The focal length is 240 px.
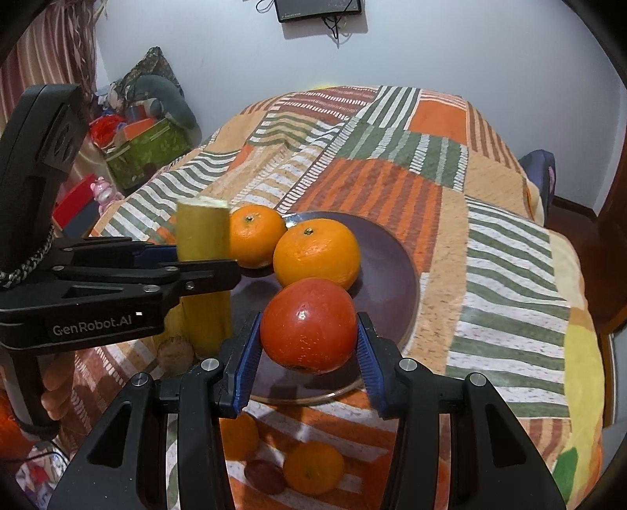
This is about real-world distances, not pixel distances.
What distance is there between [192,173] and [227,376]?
43.3cm

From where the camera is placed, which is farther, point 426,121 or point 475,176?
point 426,121

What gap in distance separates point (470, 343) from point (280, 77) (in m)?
1.379

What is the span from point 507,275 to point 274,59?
1.357 meters

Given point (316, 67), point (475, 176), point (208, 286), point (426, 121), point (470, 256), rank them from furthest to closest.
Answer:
point (316, 67) > point (426, 121) > point (475, 176) > point (470, 256) > point (208, 286)

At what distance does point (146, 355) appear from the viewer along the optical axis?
17.8cm

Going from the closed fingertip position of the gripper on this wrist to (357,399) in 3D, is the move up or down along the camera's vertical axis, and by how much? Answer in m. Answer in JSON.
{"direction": "down", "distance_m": 0.053}

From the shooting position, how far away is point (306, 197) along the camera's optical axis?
0.296 meters

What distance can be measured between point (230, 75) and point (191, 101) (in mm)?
352

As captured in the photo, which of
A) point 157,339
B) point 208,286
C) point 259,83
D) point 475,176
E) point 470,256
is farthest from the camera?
point 259,83

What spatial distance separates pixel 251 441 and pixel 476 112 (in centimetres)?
69.6

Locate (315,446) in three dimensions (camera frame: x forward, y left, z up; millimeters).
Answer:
(104, -5, -102)

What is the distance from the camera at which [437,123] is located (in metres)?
0.365

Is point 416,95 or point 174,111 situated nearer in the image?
point 416,95

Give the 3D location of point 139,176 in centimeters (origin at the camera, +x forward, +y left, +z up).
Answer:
(116.7, 102.6, 51.6)

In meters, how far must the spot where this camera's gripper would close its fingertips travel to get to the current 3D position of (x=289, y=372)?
0.048

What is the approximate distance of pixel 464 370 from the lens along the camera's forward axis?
136mm

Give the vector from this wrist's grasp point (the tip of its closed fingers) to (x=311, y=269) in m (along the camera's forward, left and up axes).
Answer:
(0.035, -0.002, 0.030)

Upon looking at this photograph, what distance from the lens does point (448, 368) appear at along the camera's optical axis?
0.465 ft

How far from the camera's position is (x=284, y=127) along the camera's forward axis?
1.332 ft

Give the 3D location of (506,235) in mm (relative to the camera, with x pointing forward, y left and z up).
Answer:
(196, -218, 27)

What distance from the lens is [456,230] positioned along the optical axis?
0.692ft

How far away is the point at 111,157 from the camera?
42.35 inches

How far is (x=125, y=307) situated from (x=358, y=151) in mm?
366

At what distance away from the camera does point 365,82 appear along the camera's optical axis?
0.941 m

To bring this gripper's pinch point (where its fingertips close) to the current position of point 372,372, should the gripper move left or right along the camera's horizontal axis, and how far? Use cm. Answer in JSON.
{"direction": "right", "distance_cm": 2.3}

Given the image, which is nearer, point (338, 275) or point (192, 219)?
point (192, 219)
